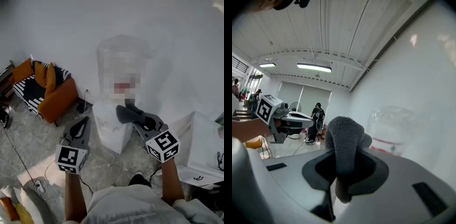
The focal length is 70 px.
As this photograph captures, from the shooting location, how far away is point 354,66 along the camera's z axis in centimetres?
160.3

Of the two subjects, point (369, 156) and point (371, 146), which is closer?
point (369, 156)

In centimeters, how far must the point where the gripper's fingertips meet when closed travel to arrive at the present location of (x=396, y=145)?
29.3

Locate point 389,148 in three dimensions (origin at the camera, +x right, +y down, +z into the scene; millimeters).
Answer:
(209, 170, 245)

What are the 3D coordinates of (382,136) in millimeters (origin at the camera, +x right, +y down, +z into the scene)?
(183, 120, 278)

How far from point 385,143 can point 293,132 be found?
0.39m

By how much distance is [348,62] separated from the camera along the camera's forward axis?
1552 millimetres

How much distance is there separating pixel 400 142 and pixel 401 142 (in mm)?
11

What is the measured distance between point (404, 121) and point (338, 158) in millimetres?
322

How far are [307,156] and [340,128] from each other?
53 millimetres

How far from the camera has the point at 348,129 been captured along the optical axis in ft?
0.26

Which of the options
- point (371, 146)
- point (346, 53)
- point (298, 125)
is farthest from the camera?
point (346, 53)

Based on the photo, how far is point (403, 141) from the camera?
9.00 inches

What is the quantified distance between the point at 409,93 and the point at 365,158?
2.484 feet

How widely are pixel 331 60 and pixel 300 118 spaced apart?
6.354ft

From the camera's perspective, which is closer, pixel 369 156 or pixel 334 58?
pixel 369 156

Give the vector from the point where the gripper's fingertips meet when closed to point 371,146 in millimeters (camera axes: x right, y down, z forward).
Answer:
(139, 126, 193)

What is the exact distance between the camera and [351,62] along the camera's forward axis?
1.56 meters

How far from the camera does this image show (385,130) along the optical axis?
0.28 meters

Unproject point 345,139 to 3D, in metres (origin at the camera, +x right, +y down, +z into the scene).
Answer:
(0.001, 0.033, 0.074)

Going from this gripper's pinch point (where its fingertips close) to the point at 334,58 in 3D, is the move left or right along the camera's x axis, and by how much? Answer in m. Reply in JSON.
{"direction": "left", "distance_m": 0.287}

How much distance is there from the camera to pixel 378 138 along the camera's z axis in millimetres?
285

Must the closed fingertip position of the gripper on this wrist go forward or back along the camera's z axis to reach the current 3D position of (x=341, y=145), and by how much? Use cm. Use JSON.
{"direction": "back", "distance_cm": 3.4}

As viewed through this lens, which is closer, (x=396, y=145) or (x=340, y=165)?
(x=340, y=165)

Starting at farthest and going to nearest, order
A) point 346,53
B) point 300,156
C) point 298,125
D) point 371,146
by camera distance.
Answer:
1. point 346,53
2. point 371,146
3. point 298,125
4. point 300,156

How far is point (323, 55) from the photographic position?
1.46m

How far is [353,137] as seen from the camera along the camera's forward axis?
0.08m
